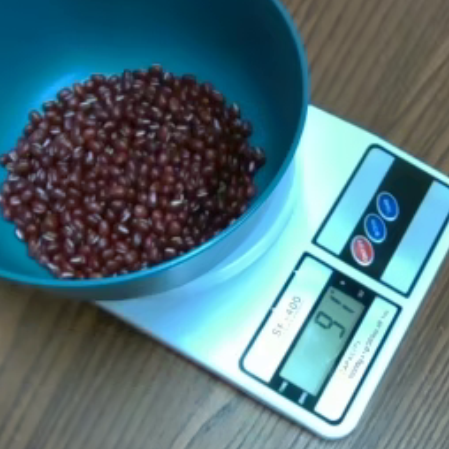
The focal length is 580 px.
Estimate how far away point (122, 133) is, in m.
0.28
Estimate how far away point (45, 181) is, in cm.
26.8
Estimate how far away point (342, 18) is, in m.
0.36
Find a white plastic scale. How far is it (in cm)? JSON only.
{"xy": [290, 320], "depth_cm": 27.7}
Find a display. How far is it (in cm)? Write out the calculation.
Location: (326, 334)
Opposite edges: (297, 386), (347, 295)
Span in pixels = √((347 - 297)² + (386 - 295)²) = 104 px
Physical span ≈ 5.1 cm
Distance from the camera = focal length · physical span / span in pixels = 580 · 5.1 / 104 = 28.4 cm
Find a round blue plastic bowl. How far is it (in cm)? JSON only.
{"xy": [4, 43], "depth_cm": 26.5}
